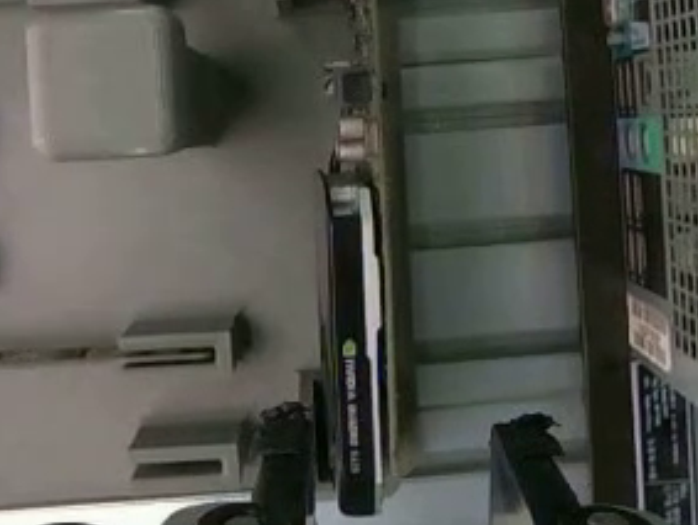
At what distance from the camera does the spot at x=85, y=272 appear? 32.9cm
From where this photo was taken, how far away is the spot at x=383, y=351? 25.8cm
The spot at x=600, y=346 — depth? 32.3cm
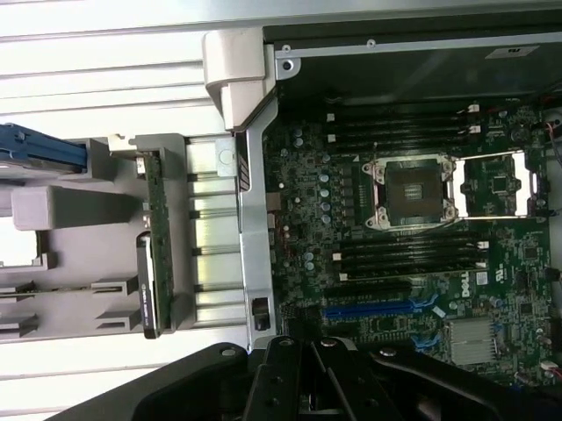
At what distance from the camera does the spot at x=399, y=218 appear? 35.2cm
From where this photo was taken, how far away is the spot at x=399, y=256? 35.2cm
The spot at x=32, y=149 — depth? 25.0cm
